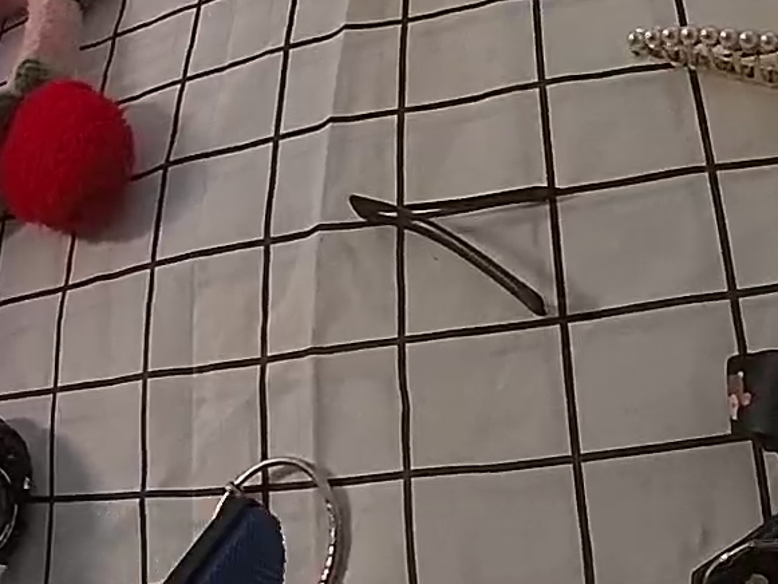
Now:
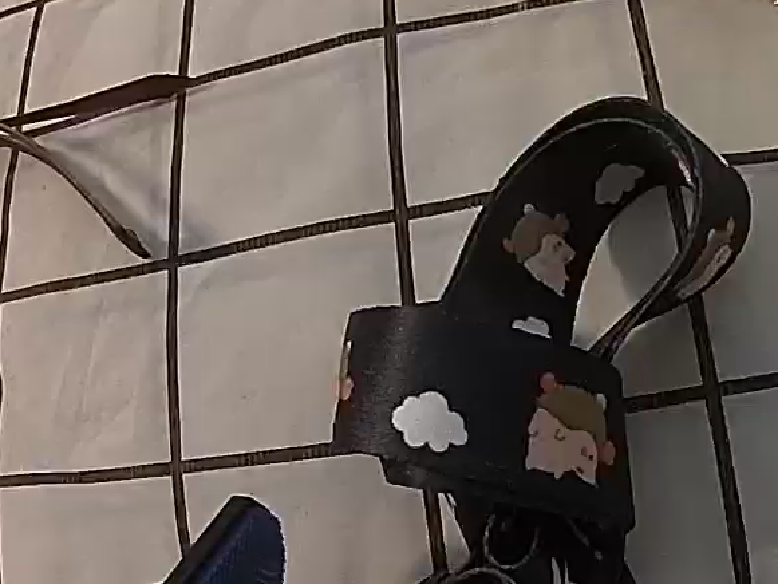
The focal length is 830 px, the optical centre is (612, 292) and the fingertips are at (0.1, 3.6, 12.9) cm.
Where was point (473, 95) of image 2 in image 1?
[772, 216]
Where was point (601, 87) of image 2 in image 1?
out of view
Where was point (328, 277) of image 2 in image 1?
[682, 333]
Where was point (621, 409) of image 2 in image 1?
out of view
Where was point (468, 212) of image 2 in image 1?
out of view
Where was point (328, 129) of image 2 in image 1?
[673, 233]
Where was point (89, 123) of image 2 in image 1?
[474, 214]
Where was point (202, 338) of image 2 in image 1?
[590, 371]
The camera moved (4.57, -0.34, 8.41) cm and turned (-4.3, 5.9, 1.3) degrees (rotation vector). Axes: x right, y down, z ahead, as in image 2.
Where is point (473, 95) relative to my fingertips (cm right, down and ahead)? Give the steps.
Same point in image 1: (772, 216)
Lens distortion: small
Corrected for the turn = (772, 216) rotated by (4.3, -5.9, -1.3) degrees = (683, 151)
Disparity in x = 683 - 473 = 210 px
Pixels from centre = 683 - 612 = 71 px
Depth = (focal length × move right - pixels from centre × move ahead) / disparity = (830 × 4.57 - 71 × 8.41) / 210 = (3793.1 - 597.11) / 210 = 3195.99 / 210 = 15.2 cm
Right of the camera = (x - centre x) × depth / focal length = (473 - 612) × 15.2 / 830 = -2.5 cm
Down from the camera = (y - centre y) × depth / focal length = (95 - 292) × 15.2 / 830 = -3.6 cm
From the fingertips = (right, down, depth) - fingertips = (-2.5, -3.6, 15.2) - (0.1, 3.6, 12.9) = (-2.6, -7.2, 2.3) cm
If I closed now, would that point be between the fingertips? no
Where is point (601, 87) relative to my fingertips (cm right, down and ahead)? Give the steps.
Same point in image 1: out of view, so can't triangulate
Depth by eye ≈ 14.4 cm
Right of the camera = (x - centre x) × depth / focal length = (601 - 612) × 14.4 / 830 = -0.2 cm
Down from the camera = (y - centre y) × depth / focal length = (87 - 292) × 14.4 / 830 = -3.6 cm
From the fingertips = (right, down, depth) - fingertips = (-0.2, -3.6, 14.4) - (0.1, 3.6, 12.9) = (-0.3, -7.2, 1.5) cm
If I closed now, would that point be between the fingertips? no
